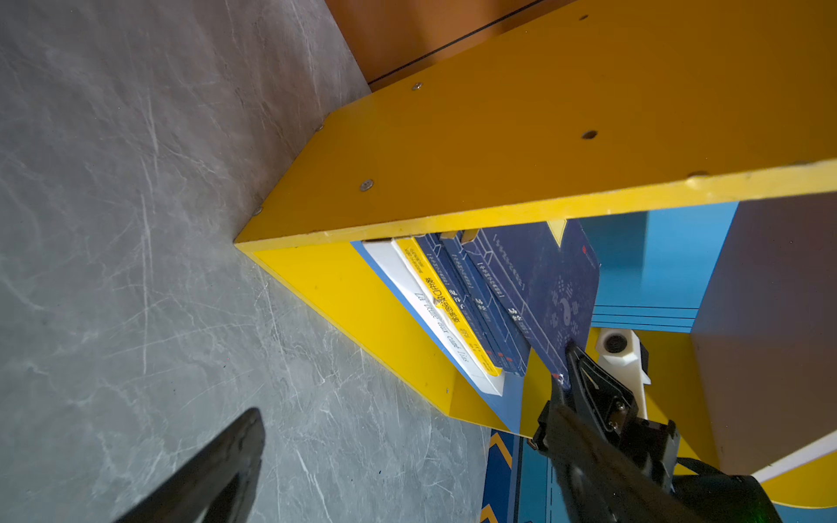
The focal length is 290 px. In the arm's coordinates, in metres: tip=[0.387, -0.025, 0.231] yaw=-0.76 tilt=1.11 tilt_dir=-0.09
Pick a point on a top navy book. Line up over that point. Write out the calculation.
Top navy book: pixel (544, 280)
Going straight down, the gripper lands at: (143, 356)
Gap right in the picture ≈ 0.157 m
Gap up in the picture ≈ 0.050 m
Picture right, in the arm's axes = (cos(yaw), sin(yaw)) = (cos(-0.76), sin(-0.76)) = (0.725, -0.689)
Picture up, in the arm's axes = (-sin(yaw), cos(yaw)) = (0.689, 0.725)
Move = gap right × picture right + gap up × picture up = 0.157 × (0.725, -0.689) + 0.050 × (0.689, 0.725) = (0.148, -0.072) m
New position = tip + move = (0.387, -0.025) + (0.148, -0.072) = (0.535, -0.097) m
Distance to move = √(0.148² + (-0.072)²) = 0.165 m
Lined up already (within 0.02 m)? 0.165 ≥ 0.02, so no
